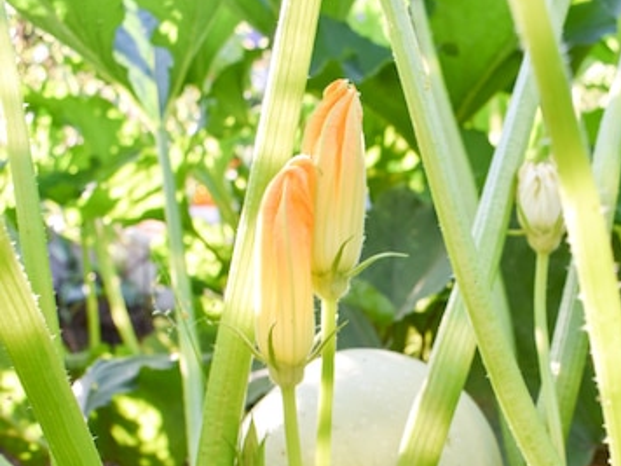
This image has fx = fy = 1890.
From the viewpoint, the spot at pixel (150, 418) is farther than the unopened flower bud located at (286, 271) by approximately 0.55 metres.
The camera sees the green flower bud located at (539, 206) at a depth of 1.00 metres.
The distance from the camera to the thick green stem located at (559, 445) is 1.00 metres.
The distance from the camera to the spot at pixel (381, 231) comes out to 1.48 metres.
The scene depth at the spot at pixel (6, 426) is 1.48 metres.
